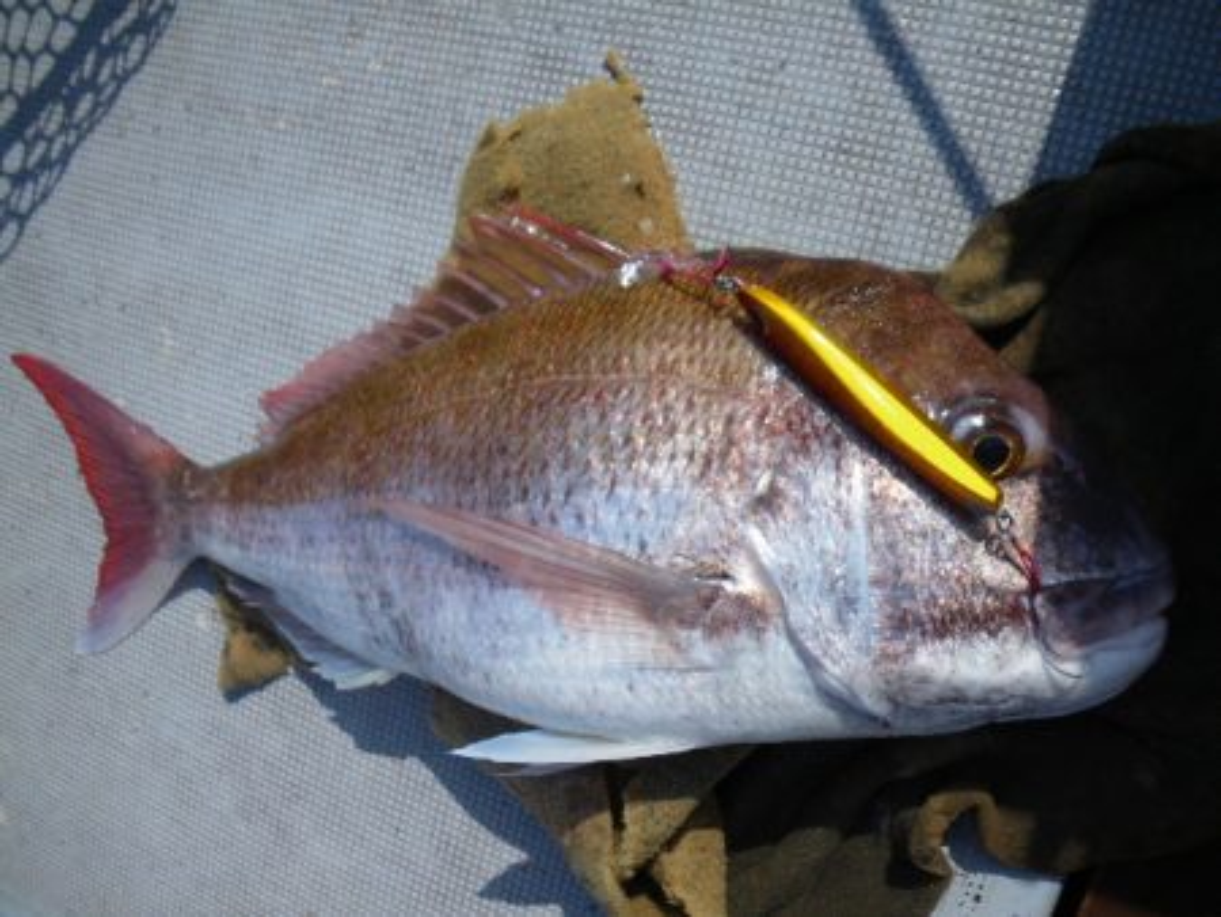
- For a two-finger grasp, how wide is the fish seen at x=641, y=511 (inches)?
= 8
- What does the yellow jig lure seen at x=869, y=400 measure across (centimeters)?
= 2
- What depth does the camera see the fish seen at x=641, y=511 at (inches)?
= 25
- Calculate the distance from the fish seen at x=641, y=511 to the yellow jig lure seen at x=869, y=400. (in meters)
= 0.10
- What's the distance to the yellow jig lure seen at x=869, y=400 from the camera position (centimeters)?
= 59
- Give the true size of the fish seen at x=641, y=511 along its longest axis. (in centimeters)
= 44
